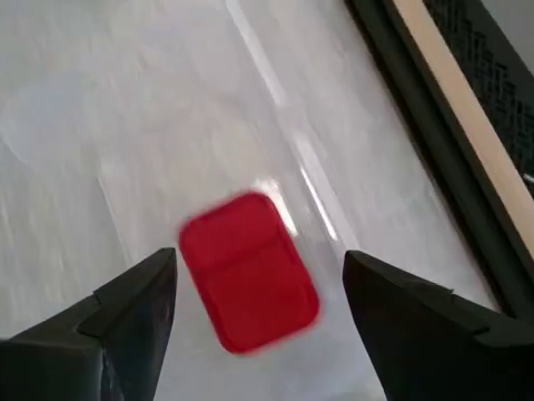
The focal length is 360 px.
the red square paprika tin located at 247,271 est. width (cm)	4.5
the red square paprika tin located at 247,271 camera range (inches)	6.0
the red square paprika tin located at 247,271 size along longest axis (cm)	6.4
